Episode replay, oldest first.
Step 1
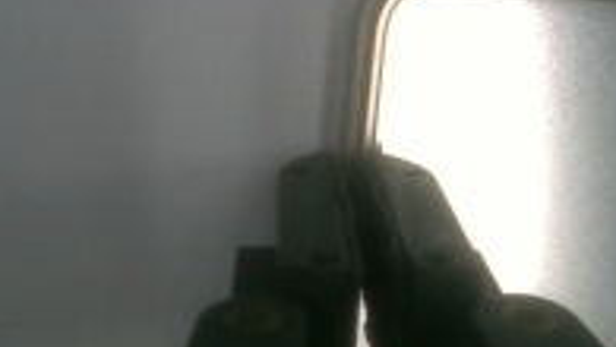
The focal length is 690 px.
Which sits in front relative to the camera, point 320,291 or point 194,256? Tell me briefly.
Should be point 320,291.
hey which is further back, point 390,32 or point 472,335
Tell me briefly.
point 390,32
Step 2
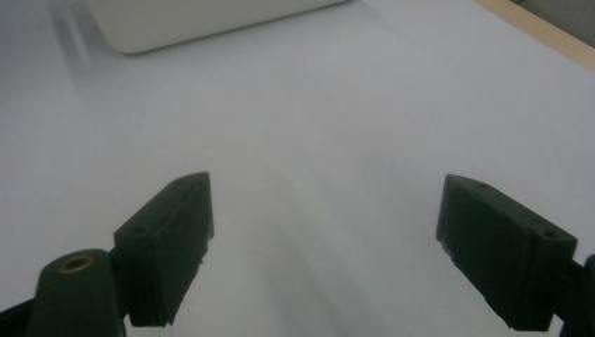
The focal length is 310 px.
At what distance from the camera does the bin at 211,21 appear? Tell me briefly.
265 mm, roughly.
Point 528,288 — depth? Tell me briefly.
67 mm from the camera.
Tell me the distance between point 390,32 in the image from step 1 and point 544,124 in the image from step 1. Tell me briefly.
That's roughly 30 mm.
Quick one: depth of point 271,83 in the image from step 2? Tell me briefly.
Looks like 252 mm.
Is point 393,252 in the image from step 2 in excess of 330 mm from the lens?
no
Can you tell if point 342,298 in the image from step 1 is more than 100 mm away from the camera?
no
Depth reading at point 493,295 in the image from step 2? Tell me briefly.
75 mm from the camera.
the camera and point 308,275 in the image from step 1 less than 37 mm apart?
no
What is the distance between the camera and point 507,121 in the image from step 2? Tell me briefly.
Somewhere near 244 mm.
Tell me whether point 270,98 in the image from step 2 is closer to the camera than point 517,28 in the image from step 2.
yes
